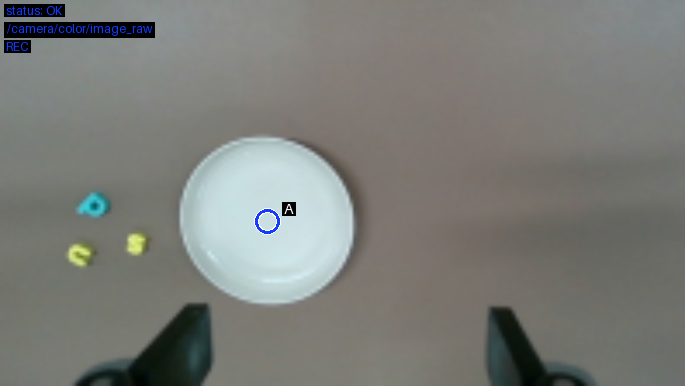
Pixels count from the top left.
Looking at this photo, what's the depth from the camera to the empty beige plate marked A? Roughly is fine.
552 millimeters
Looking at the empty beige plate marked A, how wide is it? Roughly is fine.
199 millimeters
